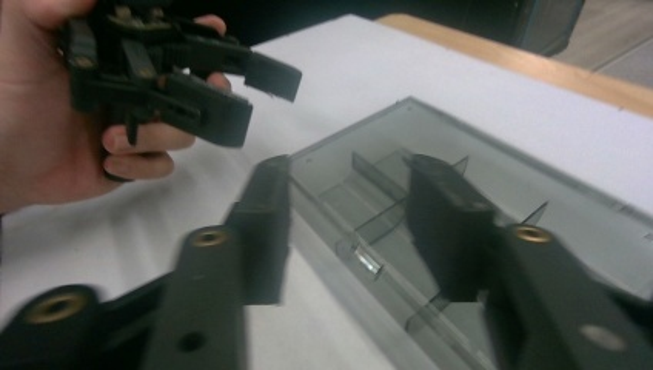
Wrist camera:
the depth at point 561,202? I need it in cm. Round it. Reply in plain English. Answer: Estimated at 20 cm.
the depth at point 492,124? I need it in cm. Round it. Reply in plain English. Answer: Estimated at 31 cm.
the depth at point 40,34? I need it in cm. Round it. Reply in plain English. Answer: Estimated at 17 cm.
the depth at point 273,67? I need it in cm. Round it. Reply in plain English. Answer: Estimated at 23 cm.
